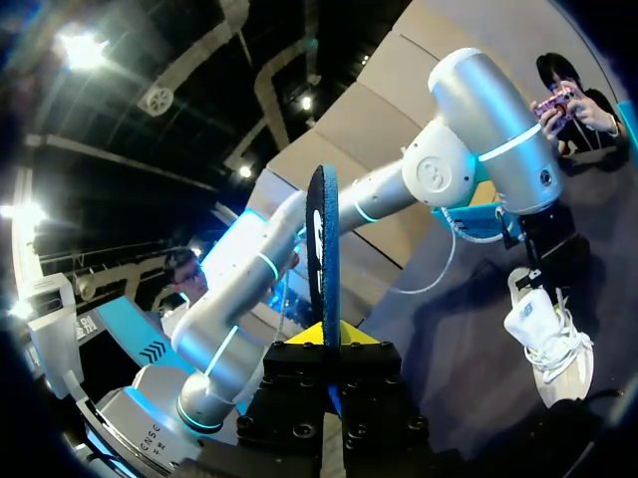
Find the distance between the surface at (408, 80) and the camera. Use feet. Just the number.

5.2

Tell me the distance between the camera and the surface at (455, 189). Use feet. Just the number.

0.6

In this picture, how far from the camera is the surface at (438, 278), in feet? Just the number.

2.2

I need to know which is nearer the camera, the surface at (220, 167) or the surface at (457, 347).

surface at (457, 347)

In terms of distance to the camera, which is greater: the surface at (283, 178) or the surface at (237, 184)?

surface at (237, 184)

How far does the surface at (455, 189) sit from the surface at (237, 184), in feet? Just the number.

20.1

